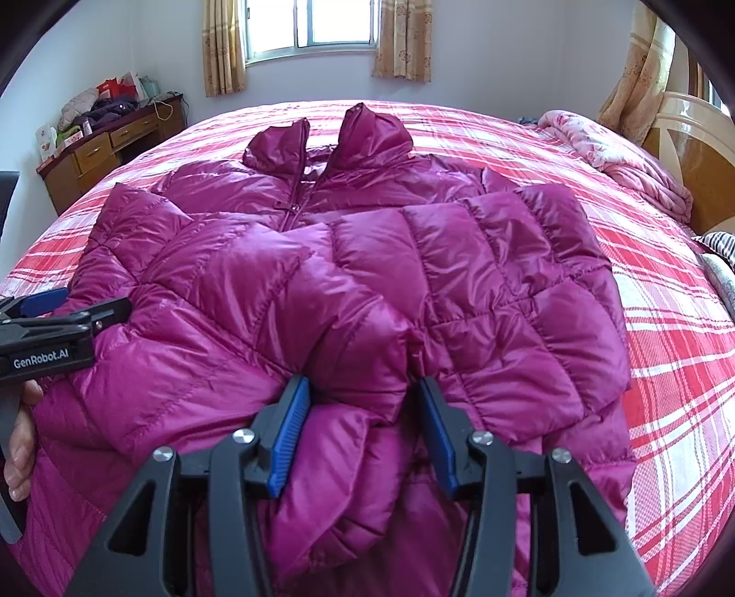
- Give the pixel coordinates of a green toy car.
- There isn't a green toy car in this view.
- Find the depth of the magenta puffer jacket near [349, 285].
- The z-distance from the camera to the magenta puffer jacket near [349, 285] is 0.118 m.
